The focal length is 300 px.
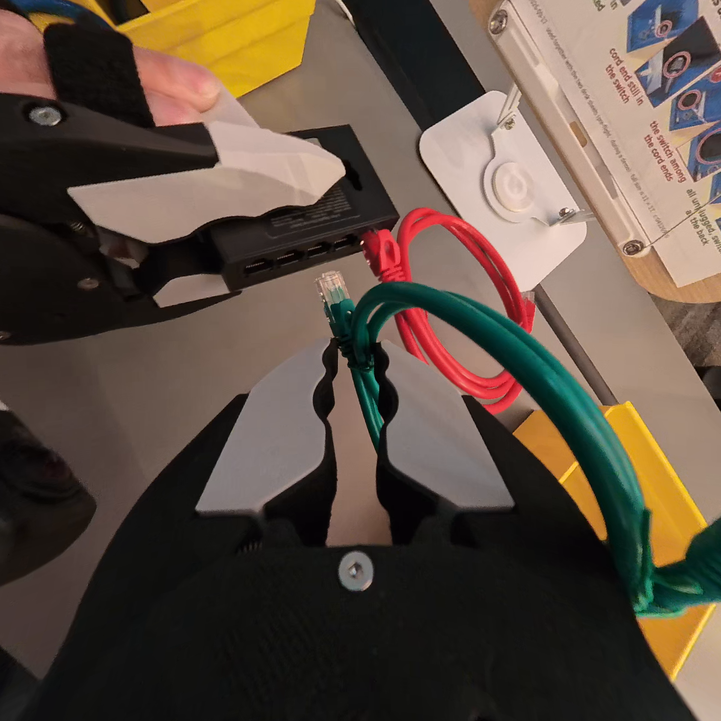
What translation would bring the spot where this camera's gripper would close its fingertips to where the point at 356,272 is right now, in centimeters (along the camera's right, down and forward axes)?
(-0.2, -8.6, 17.5)

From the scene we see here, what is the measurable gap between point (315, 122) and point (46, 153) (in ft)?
1.045

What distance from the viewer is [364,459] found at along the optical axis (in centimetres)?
30.9

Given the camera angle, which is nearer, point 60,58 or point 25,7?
point 60,58

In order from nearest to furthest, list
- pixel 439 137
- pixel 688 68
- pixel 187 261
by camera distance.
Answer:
pixel 187 261 → pixel 688 68 → pixel 439 137

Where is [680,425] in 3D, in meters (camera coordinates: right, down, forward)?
(0.465, 0.095, 0.440)

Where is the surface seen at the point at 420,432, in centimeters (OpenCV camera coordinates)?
(1.6, 1.9, 8.2)

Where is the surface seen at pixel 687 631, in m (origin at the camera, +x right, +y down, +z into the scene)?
(0.303, 0.250, 0.280)

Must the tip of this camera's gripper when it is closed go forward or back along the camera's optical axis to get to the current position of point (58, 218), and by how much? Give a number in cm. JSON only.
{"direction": "back", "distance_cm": 5.8}

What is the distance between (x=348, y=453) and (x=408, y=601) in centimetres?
26.5

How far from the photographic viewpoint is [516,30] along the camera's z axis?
20.9 cm

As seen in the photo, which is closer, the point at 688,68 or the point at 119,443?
the point at 688,68

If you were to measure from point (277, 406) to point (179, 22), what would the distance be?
0.276 meters

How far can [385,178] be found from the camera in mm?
336

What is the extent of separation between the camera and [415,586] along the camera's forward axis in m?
0.048

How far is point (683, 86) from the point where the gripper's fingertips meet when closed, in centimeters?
26.7

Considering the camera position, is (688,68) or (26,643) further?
(26,643)

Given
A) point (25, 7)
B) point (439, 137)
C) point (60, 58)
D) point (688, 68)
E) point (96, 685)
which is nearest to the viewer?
point (96, 685)

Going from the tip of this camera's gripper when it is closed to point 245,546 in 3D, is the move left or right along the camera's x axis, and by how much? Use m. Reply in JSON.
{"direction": "left", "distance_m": 0.021}

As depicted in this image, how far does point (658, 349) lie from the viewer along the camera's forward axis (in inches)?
17.28

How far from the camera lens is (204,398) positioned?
0.272 meters

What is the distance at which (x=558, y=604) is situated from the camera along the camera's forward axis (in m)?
0.047

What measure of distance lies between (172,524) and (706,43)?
347 millimetres

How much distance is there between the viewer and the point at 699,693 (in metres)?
0.423

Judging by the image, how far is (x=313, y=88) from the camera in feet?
1.048

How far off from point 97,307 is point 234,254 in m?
0.062

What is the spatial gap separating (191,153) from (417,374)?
0.311 feet
